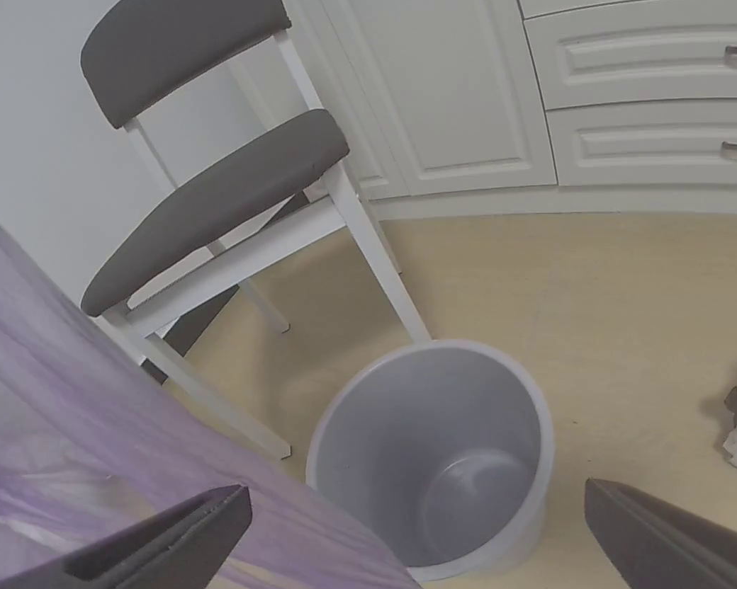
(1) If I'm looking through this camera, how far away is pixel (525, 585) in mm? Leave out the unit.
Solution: 341
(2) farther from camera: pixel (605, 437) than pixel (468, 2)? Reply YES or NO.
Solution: NO
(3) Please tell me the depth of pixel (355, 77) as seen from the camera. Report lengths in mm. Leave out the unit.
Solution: 800
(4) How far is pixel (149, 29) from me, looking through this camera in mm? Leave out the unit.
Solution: 516
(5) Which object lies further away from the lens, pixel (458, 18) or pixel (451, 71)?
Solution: pixel (451, 71)
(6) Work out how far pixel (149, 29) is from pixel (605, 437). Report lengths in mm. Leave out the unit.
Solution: 978
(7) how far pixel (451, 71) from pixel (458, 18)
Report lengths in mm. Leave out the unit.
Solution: 111
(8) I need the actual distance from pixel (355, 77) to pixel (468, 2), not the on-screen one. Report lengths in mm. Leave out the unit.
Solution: 323
